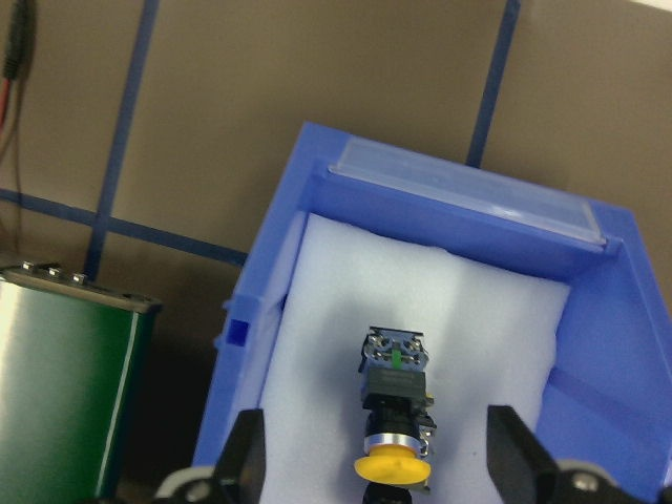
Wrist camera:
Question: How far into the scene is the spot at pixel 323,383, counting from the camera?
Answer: 31.0 centimetres

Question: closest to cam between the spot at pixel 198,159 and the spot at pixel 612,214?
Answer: the spot at pixel 612,214

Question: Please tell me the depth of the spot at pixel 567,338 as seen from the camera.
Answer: 30.0 centimetres

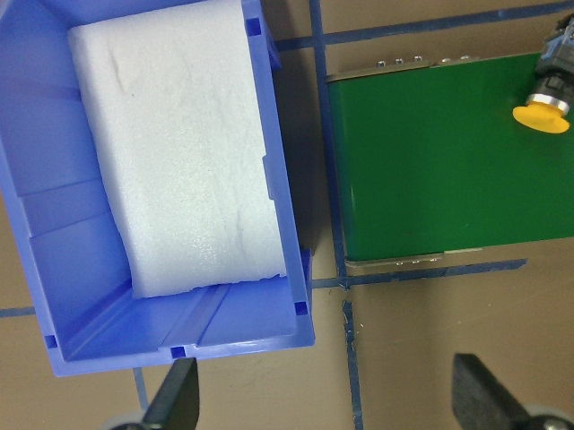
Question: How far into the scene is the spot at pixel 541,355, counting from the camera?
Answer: 43.8 centimetres

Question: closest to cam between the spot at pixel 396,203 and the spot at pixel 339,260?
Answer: the spot at pixel 396,203

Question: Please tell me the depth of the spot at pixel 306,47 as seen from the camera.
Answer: 39.1 centimetres

